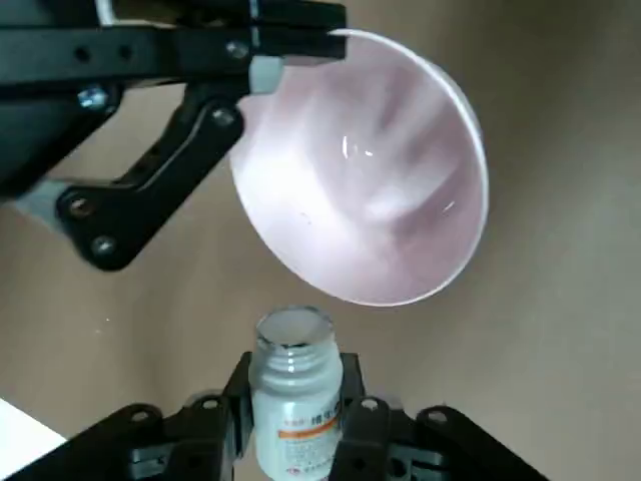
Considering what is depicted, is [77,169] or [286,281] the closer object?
[286,281]

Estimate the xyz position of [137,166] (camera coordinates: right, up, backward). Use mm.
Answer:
(-55, 24, -116)

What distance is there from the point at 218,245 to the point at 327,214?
0.867 ft

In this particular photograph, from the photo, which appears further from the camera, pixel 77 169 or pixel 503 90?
pixel 77 169

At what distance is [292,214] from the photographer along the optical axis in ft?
0.690

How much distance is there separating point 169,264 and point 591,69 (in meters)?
0.474

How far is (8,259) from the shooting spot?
535 mm

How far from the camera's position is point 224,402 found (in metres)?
0.111

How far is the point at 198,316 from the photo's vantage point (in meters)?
0.466

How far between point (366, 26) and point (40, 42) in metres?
0.356

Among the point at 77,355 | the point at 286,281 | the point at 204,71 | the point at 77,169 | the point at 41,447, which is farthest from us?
the point at 41,447

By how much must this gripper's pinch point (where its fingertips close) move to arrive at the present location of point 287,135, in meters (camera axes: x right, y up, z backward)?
(-0.009, 0.107, -0.042)

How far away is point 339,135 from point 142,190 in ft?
0.388

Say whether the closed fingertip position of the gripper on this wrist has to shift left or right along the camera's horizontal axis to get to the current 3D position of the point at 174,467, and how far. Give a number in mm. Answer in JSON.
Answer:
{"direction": "left", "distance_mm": 21}

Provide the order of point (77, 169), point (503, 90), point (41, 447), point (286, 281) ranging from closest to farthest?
1. point (503, 90)
2. point (286, 281)
3. point (77, 169)
4. point (41, 447)

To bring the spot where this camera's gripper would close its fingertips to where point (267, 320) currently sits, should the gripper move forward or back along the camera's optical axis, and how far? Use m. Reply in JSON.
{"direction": "back", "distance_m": 0.022}

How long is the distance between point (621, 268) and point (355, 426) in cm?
36.4

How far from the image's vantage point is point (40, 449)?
1.823ft

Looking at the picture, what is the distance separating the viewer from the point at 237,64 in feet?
0.375

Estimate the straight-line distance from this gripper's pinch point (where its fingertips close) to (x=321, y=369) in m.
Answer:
0.036

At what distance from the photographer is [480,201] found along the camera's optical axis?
15.0 centimetres

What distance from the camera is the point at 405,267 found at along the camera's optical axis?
0.194 metres

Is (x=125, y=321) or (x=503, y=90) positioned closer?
(x=503, y=90)

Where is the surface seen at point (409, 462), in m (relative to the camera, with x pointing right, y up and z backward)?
(0.022, -0.055, -0.097)

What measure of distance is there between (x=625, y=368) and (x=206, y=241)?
1.450 feet

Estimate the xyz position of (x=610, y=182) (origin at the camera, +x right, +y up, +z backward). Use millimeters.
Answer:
(257, 56, -344)

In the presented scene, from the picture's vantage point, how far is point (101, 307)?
0.502 m
